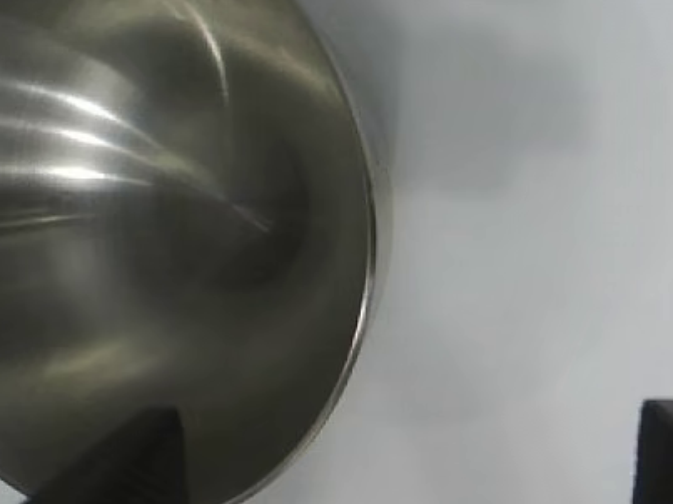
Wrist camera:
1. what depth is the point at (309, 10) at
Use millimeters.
357 mm
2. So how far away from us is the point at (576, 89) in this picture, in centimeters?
31.9 cm
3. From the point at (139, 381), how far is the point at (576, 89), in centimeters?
21.1 cm
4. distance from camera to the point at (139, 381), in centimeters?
36.0 cm
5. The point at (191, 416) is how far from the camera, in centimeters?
35.3 cm
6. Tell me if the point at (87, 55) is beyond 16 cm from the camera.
Yes
